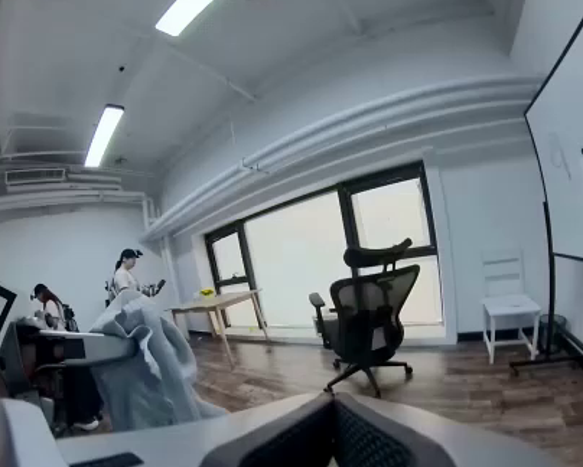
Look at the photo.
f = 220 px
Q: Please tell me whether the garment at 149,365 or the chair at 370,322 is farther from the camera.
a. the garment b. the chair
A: b
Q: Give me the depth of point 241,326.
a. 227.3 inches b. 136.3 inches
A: b
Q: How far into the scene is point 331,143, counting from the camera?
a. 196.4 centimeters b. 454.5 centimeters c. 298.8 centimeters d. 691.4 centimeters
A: a
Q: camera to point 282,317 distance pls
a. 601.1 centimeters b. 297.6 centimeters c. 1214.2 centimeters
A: b
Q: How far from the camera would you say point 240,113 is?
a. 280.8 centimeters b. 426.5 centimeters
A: a
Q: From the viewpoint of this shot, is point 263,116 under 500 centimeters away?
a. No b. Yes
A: b
